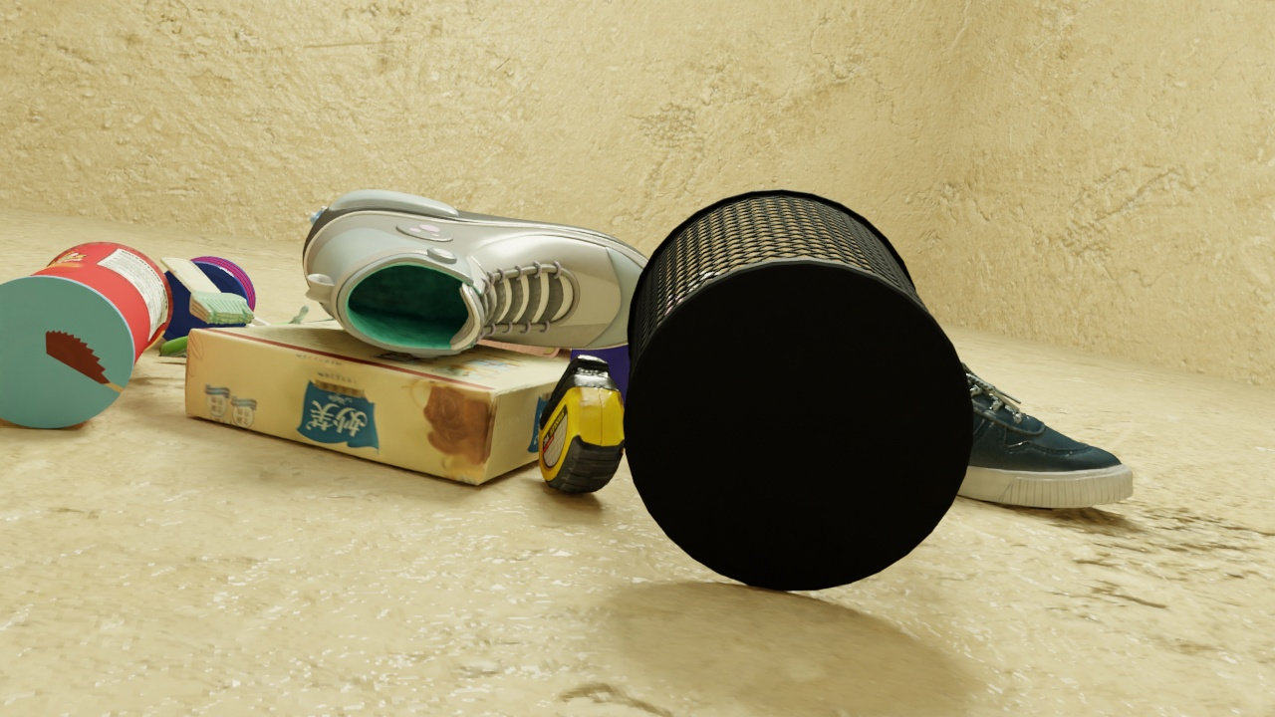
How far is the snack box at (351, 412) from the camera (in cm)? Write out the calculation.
Edges: (186, 369), (537, 422)
Real span across the line of sight ≈ 22.5 cm
Span in pixels = √((537 − 186)² + (422 − 369)²) = 355 px
Focal length ≈ 910 px
Depth = focal length × real span ÷ span in pixels = 910 × 22.5 ÷ 355 = 57.7 cm
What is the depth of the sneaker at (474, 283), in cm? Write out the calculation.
Edges: (303, 253), (628, 318)
Real span across the line of sight ≈ 21.1 cm
Span in pixels = √((628 − 303)² + (318 − 253)²) = 331 px
Depth = focal length × real span ÷ span in pixels = 910 × 21.1 ÷ 331 = 58.0 cm
